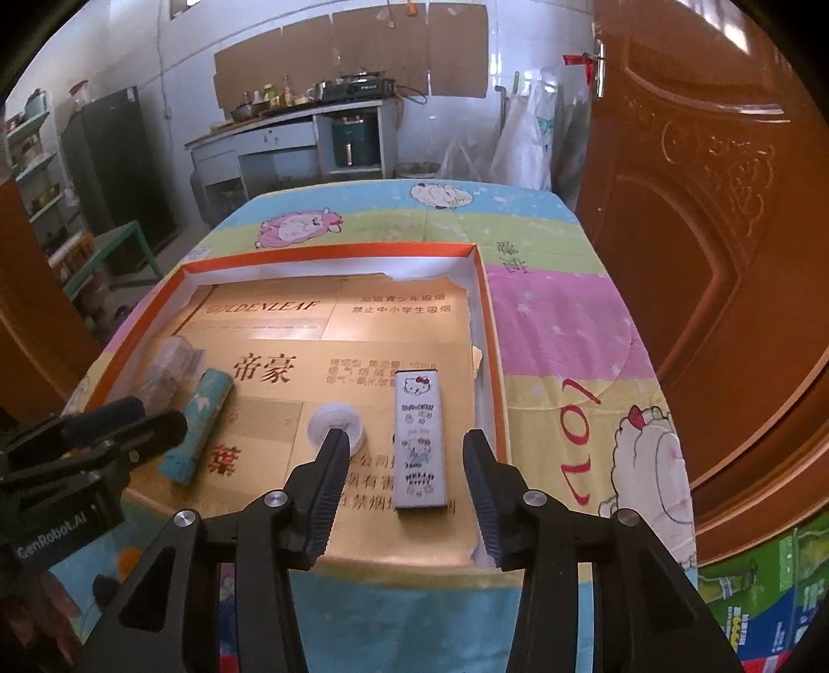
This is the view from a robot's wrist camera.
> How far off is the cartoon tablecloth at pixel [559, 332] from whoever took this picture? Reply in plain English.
Its depth is about 22.4 cm.
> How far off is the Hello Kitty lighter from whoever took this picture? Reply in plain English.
Its depth is about 15.8 cm.
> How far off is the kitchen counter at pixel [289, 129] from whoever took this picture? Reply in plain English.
Its depth is about 121.7 cm.
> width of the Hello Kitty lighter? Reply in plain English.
I'd put it at 2.5 cm.
